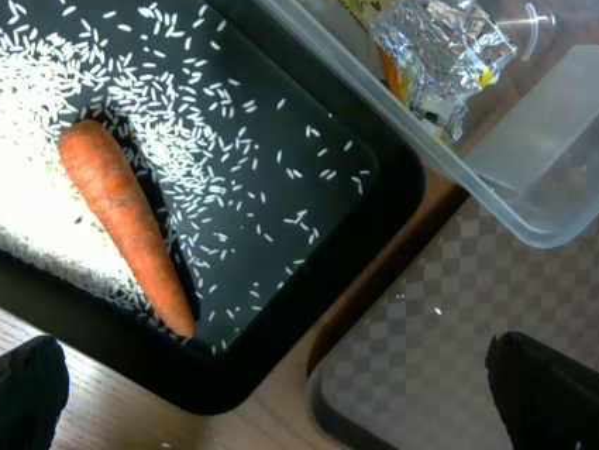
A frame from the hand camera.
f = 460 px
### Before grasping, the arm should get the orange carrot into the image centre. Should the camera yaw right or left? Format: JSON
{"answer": "left"}

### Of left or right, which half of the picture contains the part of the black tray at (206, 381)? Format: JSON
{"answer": "left"}

